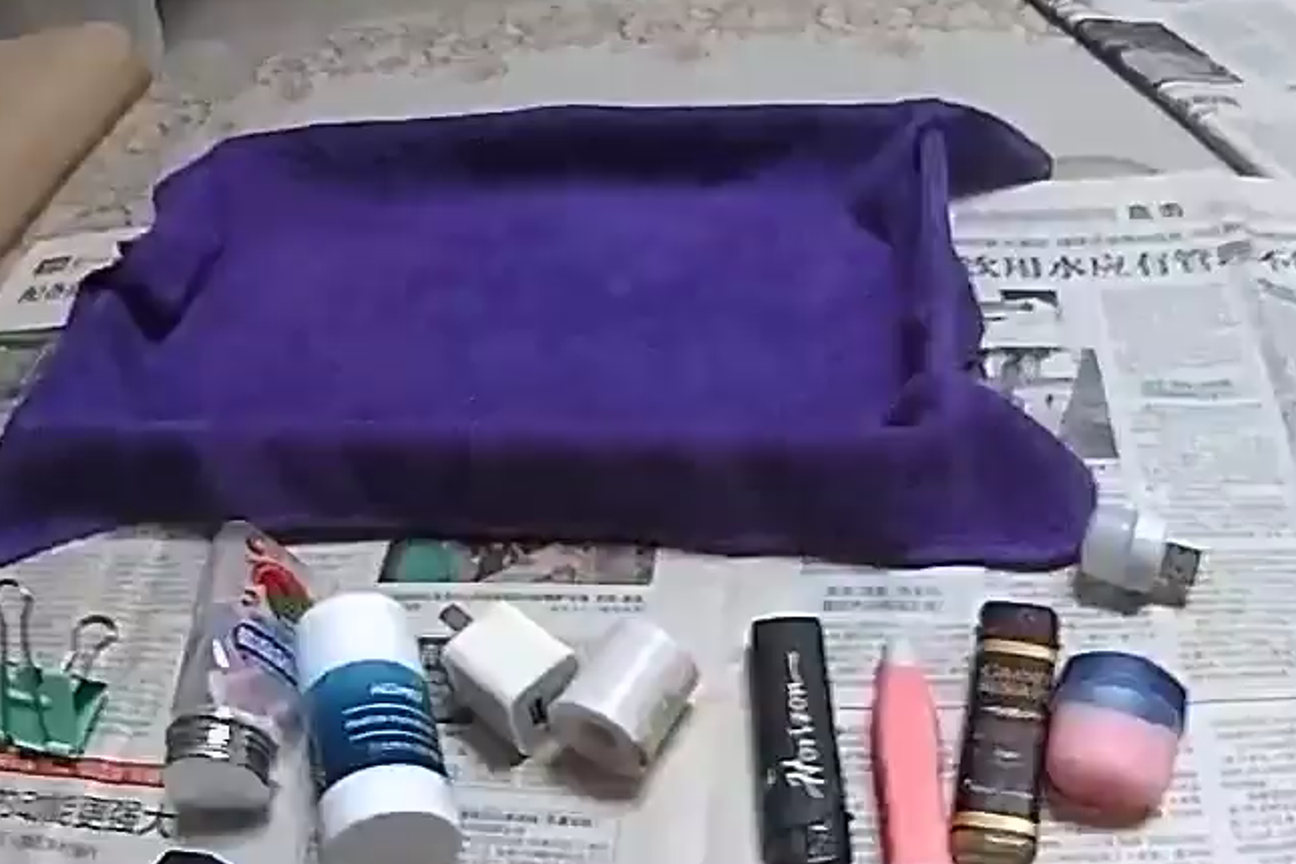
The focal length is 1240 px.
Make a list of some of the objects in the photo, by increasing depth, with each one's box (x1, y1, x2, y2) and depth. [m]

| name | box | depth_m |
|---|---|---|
| white charger | [547, 617, 699, 780] | 0.312 |
| white charger | [438, 601, 581, 758] | 0.318 |

